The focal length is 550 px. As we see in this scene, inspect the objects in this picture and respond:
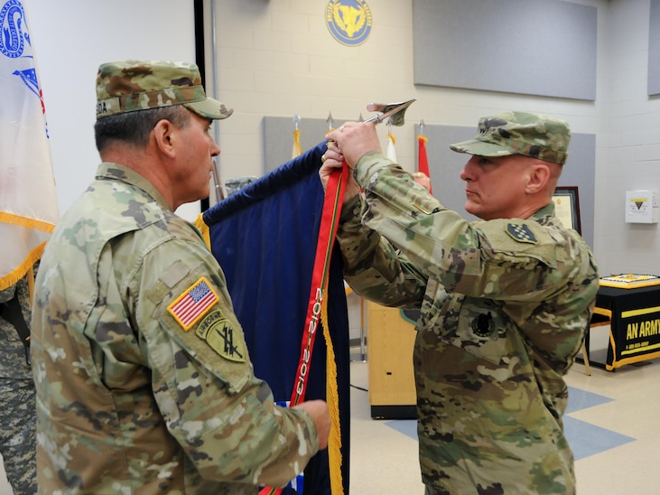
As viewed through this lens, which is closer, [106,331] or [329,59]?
[106,331]

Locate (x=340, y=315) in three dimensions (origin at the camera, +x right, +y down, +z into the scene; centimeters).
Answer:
(3, 17, 135)

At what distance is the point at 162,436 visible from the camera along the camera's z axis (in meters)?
0.92

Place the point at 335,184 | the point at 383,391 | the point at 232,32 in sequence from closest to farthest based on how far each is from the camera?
the point at 335,184 → the point at 383,391 → the point at 232,32

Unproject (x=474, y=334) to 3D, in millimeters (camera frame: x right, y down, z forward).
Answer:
(344, 207, 1304)

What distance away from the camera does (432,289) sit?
4.72ft

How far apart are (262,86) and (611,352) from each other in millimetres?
3802

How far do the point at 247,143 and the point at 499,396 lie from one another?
4068 mm

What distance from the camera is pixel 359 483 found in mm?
2904

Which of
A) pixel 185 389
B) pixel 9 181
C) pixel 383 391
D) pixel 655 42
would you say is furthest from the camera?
pixel 655 42

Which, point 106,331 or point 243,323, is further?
point 243,323

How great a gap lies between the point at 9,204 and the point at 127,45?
6.49 ft

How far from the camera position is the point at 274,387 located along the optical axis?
1.42 m

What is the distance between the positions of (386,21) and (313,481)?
507cm

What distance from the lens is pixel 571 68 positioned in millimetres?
6634

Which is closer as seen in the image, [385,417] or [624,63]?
[385,417]

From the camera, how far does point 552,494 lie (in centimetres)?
123

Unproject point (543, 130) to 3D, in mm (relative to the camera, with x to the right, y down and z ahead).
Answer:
(506, -278, 1301)

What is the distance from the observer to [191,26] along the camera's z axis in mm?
4502

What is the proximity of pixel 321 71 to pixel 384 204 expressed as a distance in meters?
4.35

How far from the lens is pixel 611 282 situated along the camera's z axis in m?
4.84

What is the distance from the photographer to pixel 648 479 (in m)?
2.91

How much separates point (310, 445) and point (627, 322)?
169 inches
